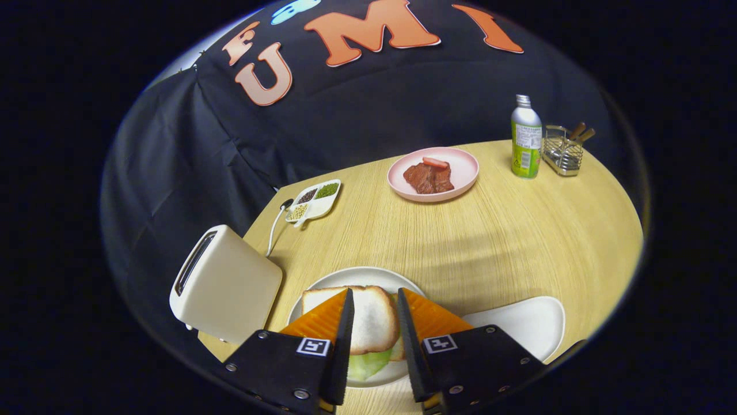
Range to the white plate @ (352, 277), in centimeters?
25.8 cm
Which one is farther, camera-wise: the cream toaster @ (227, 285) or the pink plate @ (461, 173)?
The pink plate
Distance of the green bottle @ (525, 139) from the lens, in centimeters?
22.0 cm
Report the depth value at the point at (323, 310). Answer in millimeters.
108 mm
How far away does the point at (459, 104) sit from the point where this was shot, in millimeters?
425 mm
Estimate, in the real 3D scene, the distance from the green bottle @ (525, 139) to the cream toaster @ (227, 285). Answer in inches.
21.5 in
